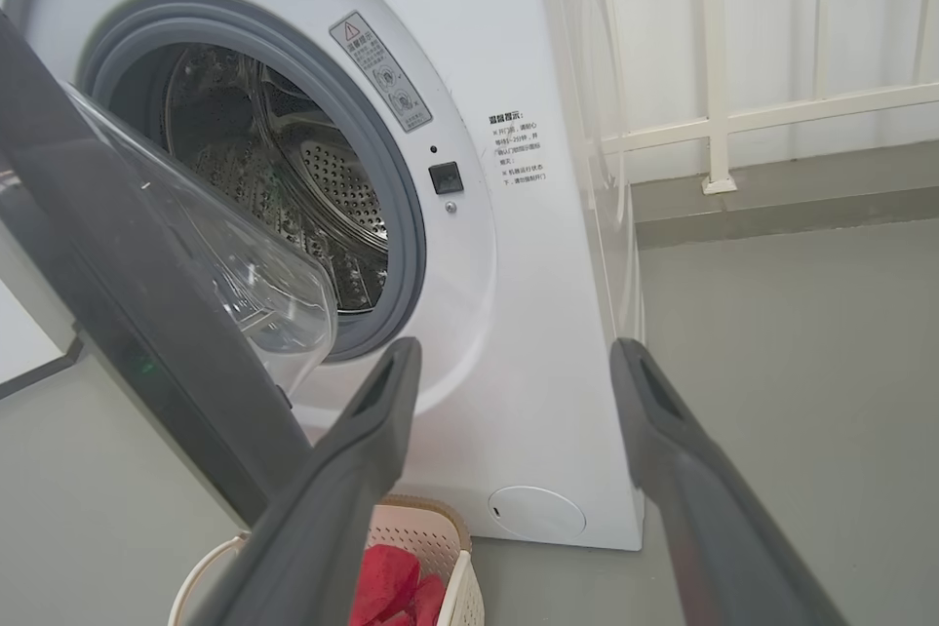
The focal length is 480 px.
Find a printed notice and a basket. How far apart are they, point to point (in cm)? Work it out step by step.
Printed notice: pixel (351, 32), depth ≈ 29.8 cm
Basket: pixel (416, 525), depth ≈ 48.0 cm
Gap in the image plane ≈ 40.6 cm
Depth gap = 48.0 − 29.8 = 18.2 cm
Distance = √(gap in the image plane² + depth gap²) = √(40.6² + 18.2²) = 44.5 cm
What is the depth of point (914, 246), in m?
0.853
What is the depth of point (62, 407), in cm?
109.4
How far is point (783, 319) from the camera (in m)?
0.771
